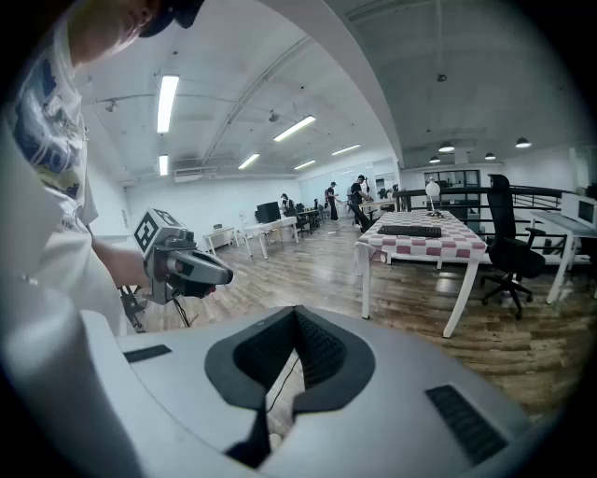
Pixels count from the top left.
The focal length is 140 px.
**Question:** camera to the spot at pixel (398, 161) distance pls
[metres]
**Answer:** The camera is 5.02m from the spot at pixel (398, 161).

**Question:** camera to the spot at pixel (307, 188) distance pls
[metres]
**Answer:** The camera is 7.03m from the spot at pixel (307, 188).

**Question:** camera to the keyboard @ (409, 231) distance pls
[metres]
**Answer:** The camera is 0.83m from the keyboard @ (409, 231).

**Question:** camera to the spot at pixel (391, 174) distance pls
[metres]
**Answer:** The camera is 5.25m from the spot at pixel (391, 174).

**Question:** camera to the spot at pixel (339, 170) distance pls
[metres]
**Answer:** The camera is 6.22m from the spot at pixel (339, 170).

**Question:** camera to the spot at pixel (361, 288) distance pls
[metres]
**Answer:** The camera is 1.63m from the spot at pixel (361, 288).

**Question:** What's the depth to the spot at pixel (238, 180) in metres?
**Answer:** Its depth is about 5.92m.

